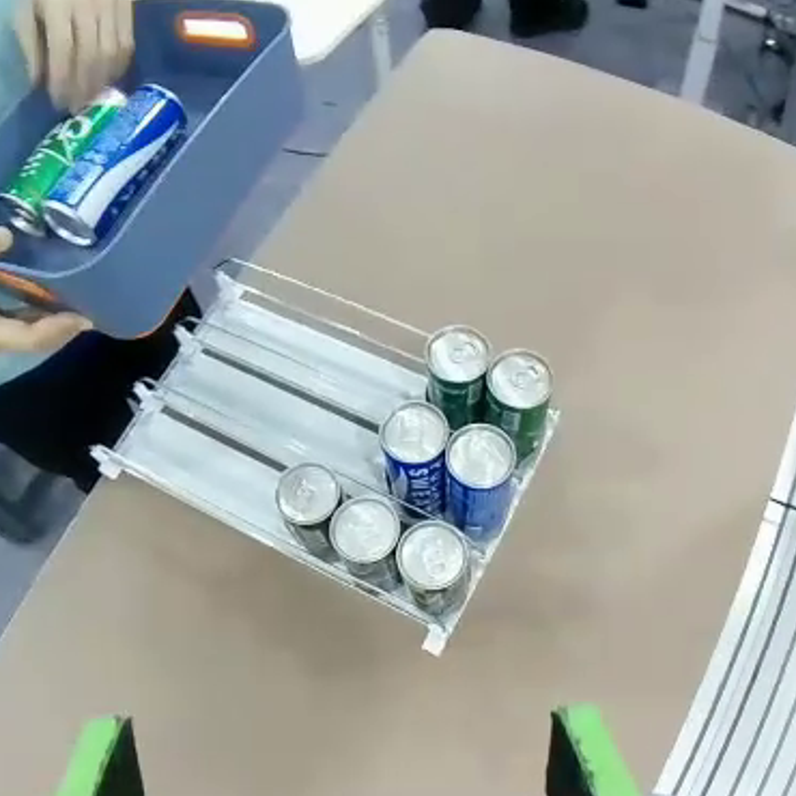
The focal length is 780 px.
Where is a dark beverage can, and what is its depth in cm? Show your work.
Pixel: (435, 558)
Opposite edges: (399, 567), (467, 567)
Apparent size = 467 − 399 = 68 px
Real size ≈ 5.0 cm
Distance = focal length × real size / apparent size = 780 × 5.0 / 68 = 57.4 cm
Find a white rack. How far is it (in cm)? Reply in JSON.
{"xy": [278, 386], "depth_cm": 76.1}
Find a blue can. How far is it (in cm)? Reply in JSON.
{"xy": [134, 145], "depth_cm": 52.5}
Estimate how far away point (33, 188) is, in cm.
51.9
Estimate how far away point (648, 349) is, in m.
0.73
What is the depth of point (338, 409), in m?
0.74
